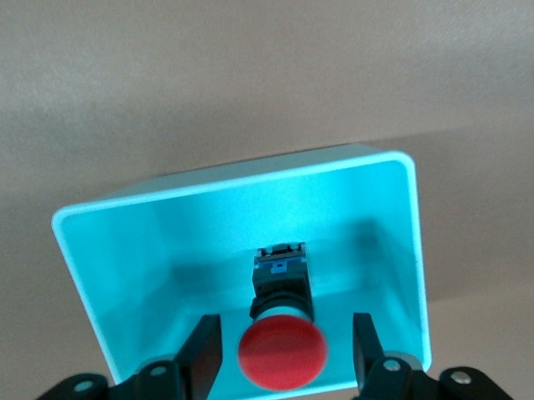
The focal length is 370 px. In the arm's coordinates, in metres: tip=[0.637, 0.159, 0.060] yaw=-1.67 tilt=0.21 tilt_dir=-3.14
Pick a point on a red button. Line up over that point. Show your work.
Red button: pixel (283, 348)
Going straight down, the gripper lands at: (287, 332)
Error right in the image ≈ -0.001 m
Error up in the image ≈ 0.003 m
Image right, in the arm's axes = (cos(yaw), sin(yaw)) = (cos(-1.67), sin(-1.67)) = (-0.099, -0.995)
Image up, in the arm's axes = (-sin(yaw), cos(yaw)) = (0.995, -0.099)
Move = error right × image right + error up × image up = -0.001 × (-0.099, -0.995) + 0.003 × (0.995, -0.099) = (0.003, 0.001) m
New position = tip + move = (0.637, 0.159) + (0.003, 0.001) = (0.640, 0.160) m
Distance to move = √(0.003² + 0.001²) = 0.003 m
Lined up already (within 0.02 m)? 0.003 < 0.02, so yes
